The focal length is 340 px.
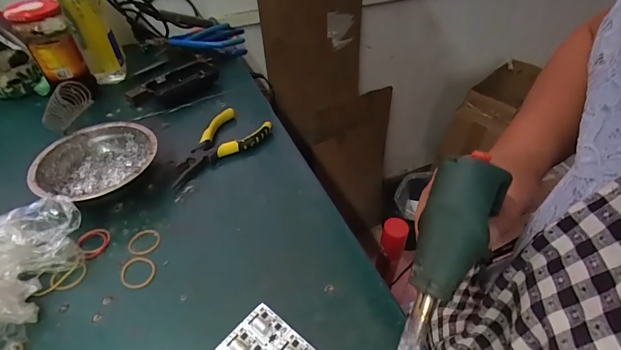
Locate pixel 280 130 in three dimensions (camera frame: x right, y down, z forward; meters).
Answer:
(-0.041, -0.061, 0.462)

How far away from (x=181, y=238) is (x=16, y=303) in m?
0.134

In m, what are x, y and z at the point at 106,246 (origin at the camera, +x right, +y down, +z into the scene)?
(-0.204, 0.072, 0.338)

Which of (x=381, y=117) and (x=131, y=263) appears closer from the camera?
(x=131, y=263)

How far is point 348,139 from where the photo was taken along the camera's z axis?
0.940m

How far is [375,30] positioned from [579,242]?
640 millimetres

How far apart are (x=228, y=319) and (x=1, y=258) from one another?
20.9 cm

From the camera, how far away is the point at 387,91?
2.967ft

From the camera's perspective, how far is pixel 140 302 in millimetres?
297

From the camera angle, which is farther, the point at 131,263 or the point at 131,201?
the point at 131,201

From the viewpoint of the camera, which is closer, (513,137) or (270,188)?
(513,137)

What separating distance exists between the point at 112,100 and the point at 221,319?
411mm

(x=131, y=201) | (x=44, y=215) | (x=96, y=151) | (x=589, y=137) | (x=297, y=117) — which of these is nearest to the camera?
(x=589, y=137)

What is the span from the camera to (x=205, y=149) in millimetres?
424

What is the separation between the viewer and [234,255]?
333 millimetres

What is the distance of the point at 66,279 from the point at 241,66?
402 mm

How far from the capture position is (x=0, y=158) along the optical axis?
0.615 metres

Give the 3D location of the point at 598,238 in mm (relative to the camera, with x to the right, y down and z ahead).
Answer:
(146, 32, 172)

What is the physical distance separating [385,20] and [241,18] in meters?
0.297

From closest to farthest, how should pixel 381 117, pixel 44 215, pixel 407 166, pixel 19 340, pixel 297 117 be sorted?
pixel 19 340, pixel 44 215, pixel 297 117, pixel 381 117, pixel 407 166

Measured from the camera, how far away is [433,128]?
3.677 feet

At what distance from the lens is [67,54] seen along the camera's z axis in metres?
0.470

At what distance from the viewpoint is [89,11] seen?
0.503 meters
